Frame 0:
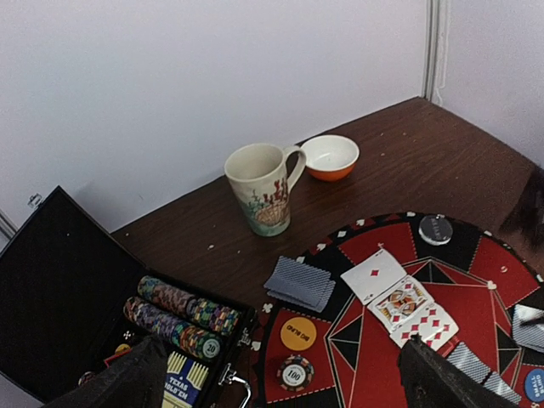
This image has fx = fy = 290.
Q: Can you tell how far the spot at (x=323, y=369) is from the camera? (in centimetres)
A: 32.5
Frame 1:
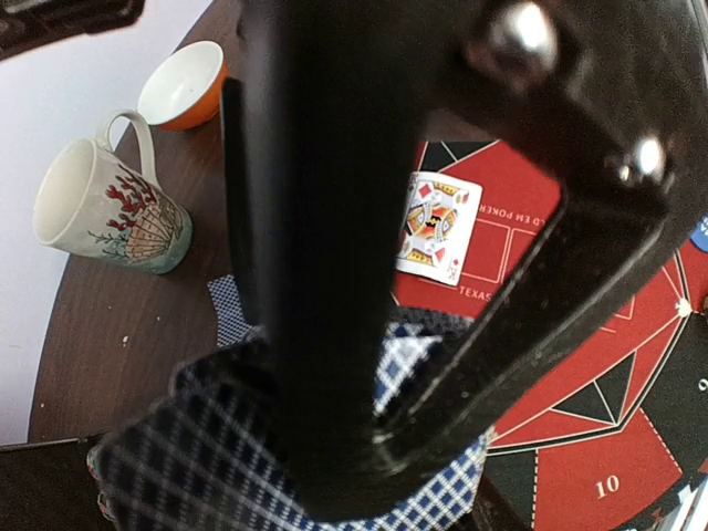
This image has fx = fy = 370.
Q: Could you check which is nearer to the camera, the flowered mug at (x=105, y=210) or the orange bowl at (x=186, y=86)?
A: flowered mug
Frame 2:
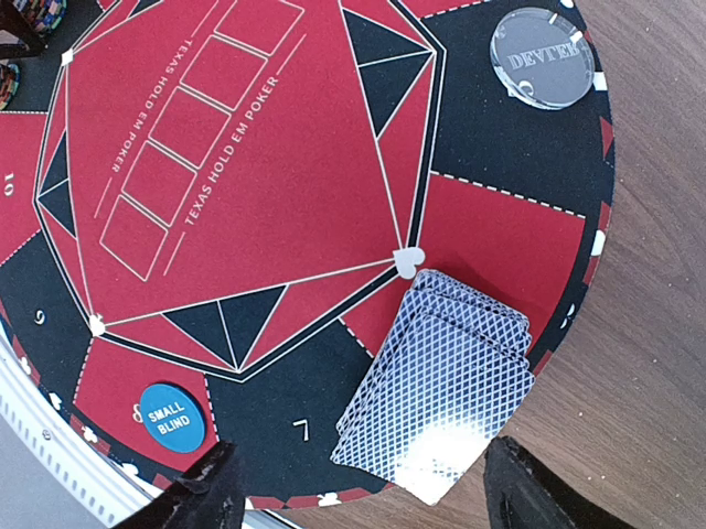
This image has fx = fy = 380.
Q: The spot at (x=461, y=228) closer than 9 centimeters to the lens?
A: no
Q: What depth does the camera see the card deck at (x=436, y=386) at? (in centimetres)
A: 15.4
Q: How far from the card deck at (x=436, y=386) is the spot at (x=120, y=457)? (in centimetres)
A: 23.3
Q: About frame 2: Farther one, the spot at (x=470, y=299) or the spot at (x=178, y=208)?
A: spot at (x=178, y=208)
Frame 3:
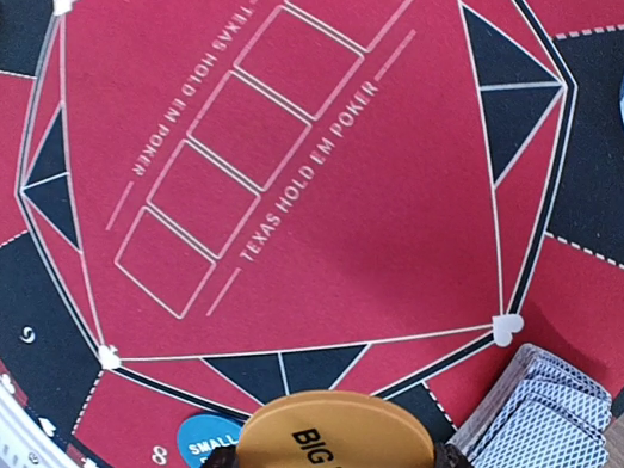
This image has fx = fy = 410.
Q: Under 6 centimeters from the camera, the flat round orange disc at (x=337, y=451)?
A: no
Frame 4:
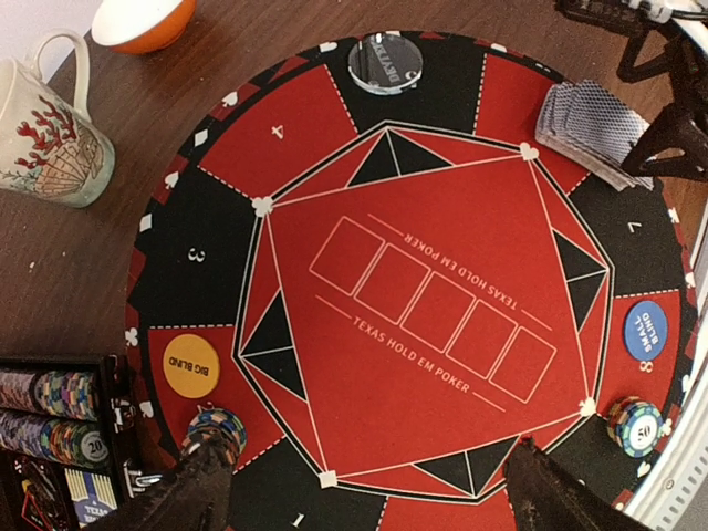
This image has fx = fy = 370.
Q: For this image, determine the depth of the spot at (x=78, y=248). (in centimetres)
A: 27.4
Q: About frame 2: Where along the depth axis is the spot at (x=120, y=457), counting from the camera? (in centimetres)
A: 21.0
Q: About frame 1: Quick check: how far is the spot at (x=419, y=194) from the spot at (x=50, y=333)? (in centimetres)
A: 49.4
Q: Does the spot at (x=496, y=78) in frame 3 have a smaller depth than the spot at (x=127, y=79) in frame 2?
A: yes
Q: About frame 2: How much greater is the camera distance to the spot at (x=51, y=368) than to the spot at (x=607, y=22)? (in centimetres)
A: 4.7
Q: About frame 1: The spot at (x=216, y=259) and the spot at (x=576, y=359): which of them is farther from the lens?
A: spot at (x=216, y=259)
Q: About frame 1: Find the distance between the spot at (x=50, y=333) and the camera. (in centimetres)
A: 37.3
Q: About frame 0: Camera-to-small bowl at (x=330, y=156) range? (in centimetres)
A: 58.1
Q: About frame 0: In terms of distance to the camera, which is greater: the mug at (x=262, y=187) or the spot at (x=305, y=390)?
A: mug at (x=262, y=187)
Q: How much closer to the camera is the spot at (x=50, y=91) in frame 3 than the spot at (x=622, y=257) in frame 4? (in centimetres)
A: 6.4
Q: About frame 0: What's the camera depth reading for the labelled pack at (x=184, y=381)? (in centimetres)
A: 31.4
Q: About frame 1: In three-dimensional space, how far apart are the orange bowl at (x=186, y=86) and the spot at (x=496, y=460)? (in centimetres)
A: 49.1
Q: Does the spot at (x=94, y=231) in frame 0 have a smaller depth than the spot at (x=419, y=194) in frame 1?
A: no
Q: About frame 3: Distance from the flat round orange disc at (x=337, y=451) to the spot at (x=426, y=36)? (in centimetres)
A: 15.7
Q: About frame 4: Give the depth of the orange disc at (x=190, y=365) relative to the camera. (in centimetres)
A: 25.1
